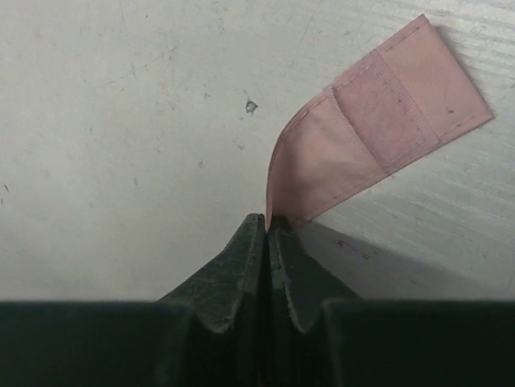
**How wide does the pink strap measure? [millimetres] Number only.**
31

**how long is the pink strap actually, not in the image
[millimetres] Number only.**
69

